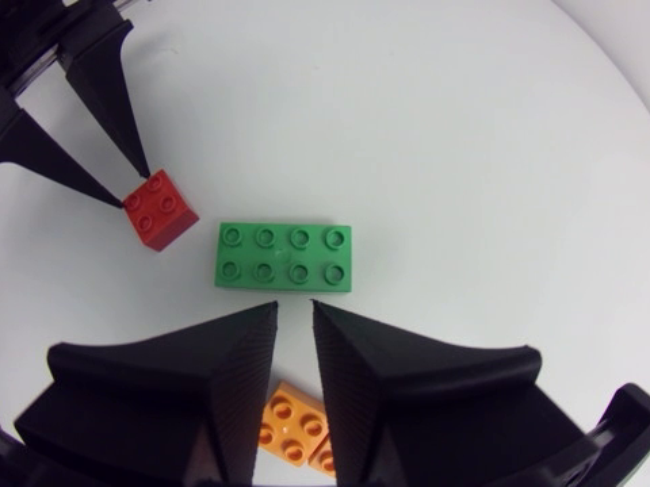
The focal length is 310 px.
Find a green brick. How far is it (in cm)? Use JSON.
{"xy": [283, 254], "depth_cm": 14.1}
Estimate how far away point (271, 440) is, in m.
0.115
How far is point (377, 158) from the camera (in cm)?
17.6
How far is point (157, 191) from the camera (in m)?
0.152
